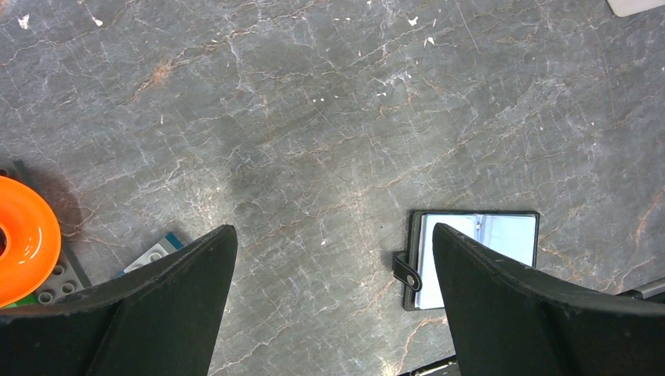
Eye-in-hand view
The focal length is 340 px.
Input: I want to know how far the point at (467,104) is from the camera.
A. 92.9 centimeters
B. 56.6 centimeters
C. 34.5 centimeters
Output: C.
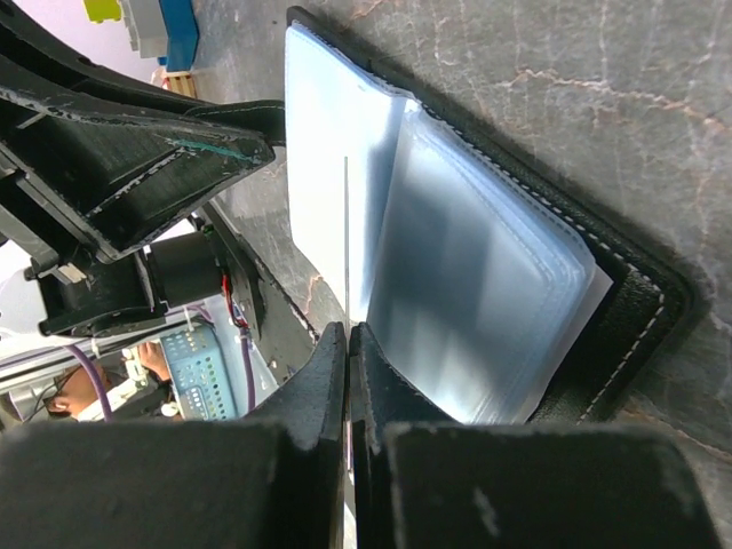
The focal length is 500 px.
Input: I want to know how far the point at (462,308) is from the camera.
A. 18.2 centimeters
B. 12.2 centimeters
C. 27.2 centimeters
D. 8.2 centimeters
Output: B.
